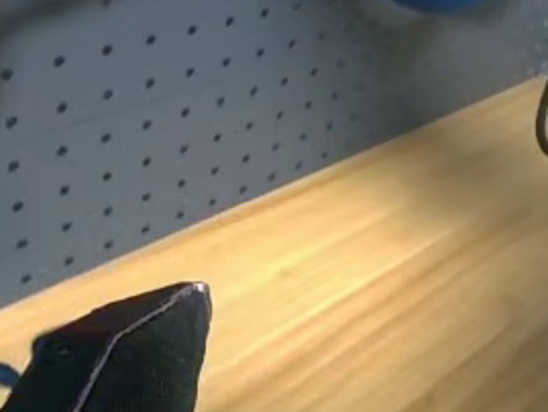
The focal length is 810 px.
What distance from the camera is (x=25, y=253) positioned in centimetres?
42.9

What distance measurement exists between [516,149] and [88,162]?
0.350m

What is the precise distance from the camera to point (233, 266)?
48.7cm

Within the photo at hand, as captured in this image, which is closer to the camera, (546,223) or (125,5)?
(125,5)

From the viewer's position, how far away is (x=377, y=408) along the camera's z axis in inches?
16.49

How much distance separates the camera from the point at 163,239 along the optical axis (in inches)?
19.51

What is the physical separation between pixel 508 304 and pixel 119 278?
0.770 ft

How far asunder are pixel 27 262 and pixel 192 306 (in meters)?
0.348

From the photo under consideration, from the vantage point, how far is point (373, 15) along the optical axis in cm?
50.4

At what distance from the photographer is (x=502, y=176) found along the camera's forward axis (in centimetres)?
59.2

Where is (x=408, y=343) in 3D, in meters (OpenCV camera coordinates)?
(0.077, 0.080, 0.455)

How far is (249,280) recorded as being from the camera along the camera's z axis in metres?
0.479

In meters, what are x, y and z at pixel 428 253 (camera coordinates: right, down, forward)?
(0.100, 0.032, 0.516)

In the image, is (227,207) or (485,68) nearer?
(227,207)

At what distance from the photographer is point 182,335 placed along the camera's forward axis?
0.325 ft

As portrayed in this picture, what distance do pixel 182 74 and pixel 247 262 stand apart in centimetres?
12.4

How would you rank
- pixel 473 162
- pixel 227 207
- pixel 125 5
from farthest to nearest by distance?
1. pixel 473 162
2. pixel 227 207
3. pixel 125 5

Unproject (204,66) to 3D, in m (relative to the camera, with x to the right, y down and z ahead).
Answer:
(-0.036, -0.073, 0.435)

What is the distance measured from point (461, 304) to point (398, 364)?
0.068 meters

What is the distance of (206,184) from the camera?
1.611 ft

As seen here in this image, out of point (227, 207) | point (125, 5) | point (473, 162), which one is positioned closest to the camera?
point (125, 5)

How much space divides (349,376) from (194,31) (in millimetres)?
198
